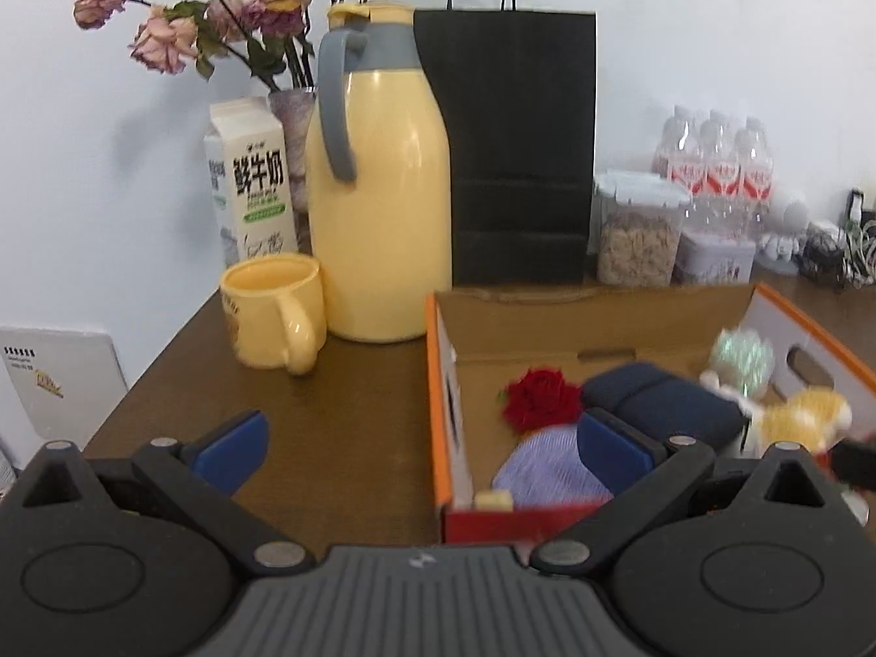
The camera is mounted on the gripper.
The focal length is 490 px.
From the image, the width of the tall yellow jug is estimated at 5.1 in.
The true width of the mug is 3.6 in.
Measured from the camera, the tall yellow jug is 15.4 in away.
